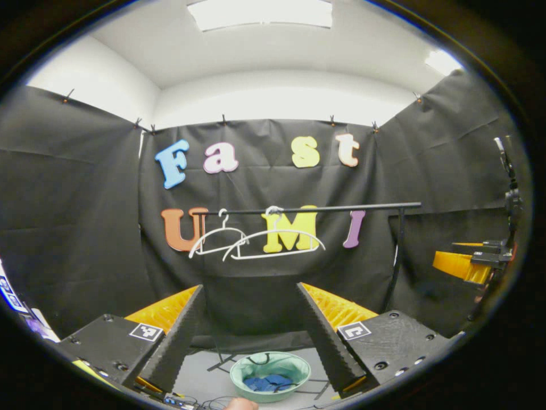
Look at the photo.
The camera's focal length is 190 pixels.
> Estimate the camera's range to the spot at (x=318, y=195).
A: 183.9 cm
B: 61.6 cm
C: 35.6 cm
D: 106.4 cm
D
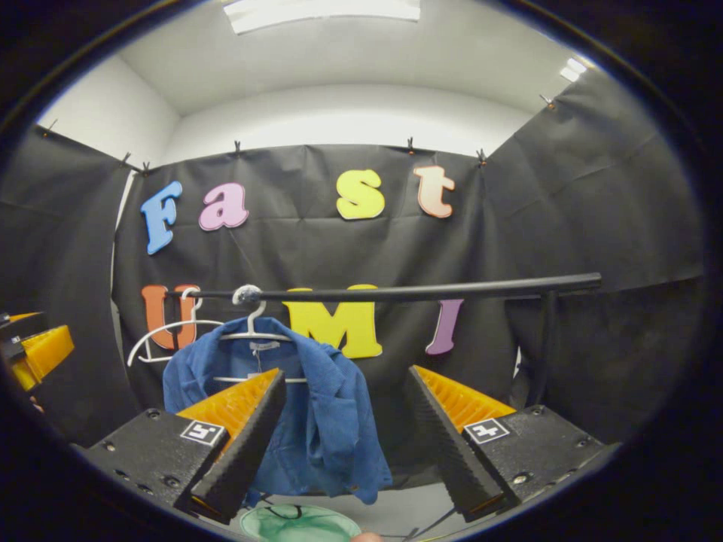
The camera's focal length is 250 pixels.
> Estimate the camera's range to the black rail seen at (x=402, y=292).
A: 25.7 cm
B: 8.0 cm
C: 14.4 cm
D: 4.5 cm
A
